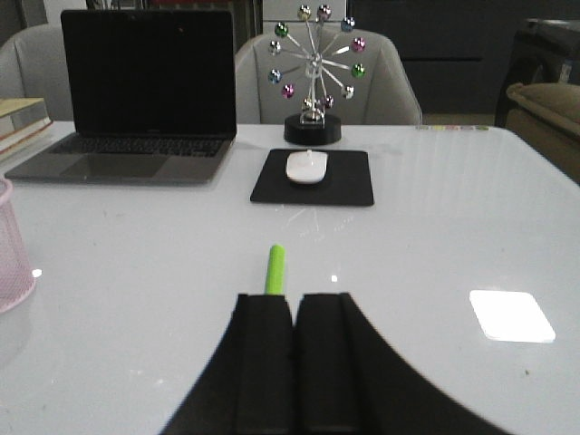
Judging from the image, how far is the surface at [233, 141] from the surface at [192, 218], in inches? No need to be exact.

About 11 in.

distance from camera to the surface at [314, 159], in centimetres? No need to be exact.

About 65 cm.

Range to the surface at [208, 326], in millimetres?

About 376 mm.

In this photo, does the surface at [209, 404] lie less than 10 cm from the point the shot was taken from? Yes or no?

Yes.

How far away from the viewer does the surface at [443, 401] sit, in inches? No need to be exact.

About 3 in.

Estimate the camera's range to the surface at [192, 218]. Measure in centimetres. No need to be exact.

About 55 cm.

